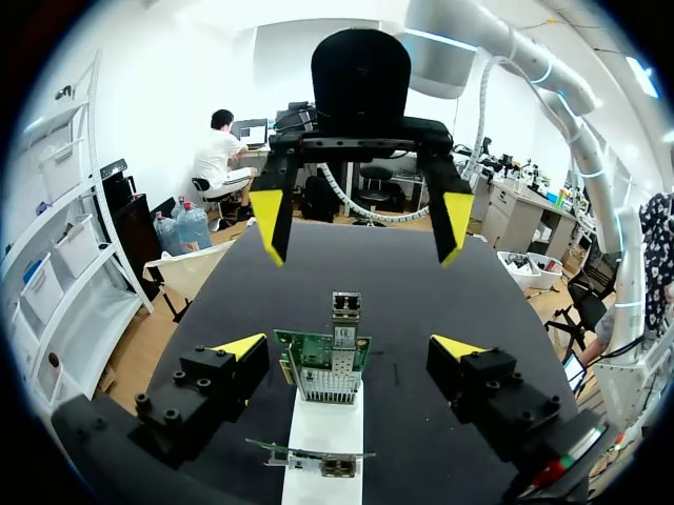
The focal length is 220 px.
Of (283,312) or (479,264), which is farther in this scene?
(479,264)

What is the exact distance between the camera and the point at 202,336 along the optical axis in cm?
27.5

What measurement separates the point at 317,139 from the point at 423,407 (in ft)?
1.005

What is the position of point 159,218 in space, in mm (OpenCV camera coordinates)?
(-1542, -322, 1315)

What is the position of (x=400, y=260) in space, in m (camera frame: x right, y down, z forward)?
(0.116, 0.007, 0.469)

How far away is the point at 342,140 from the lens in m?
0.143

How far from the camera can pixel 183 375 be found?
5.5 cm

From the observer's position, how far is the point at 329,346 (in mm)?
144

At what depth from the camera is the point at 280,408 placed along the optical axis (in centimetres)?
21.1

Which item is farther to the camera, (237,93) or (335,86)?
(237,93)

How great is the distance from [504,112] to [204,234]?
3.740m

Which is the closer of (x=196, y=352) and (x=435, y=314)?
(x=196, y=352)

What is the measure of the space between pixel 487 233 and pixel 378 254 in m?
1.794

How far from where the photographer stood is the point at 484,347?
28.6cm

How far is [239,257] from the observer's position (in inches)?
17.52

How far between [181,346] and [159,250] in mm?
1595

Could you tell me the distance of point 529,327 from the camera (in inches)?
12.19
